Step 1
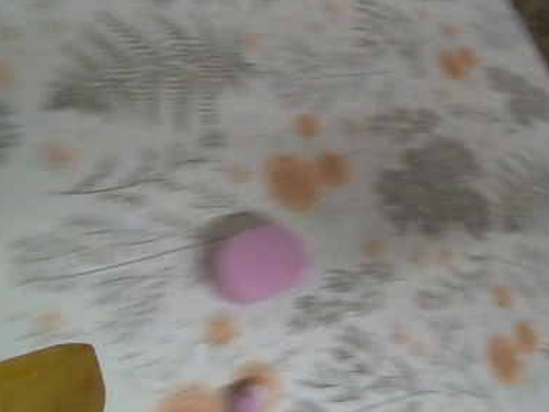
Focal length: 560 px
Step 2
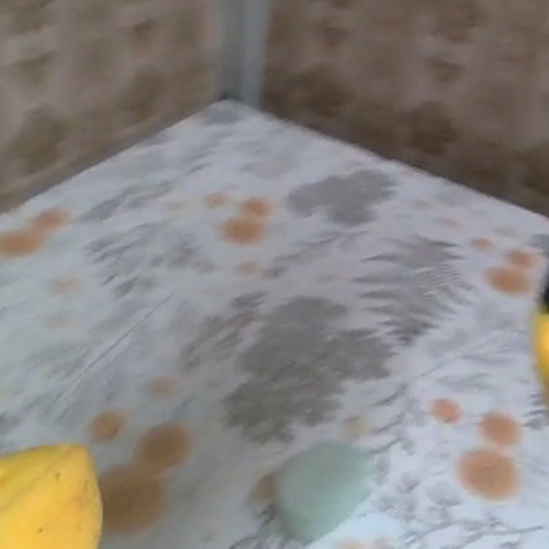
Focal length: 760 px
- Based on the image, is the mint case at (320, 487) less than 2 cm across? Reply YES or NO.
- NO
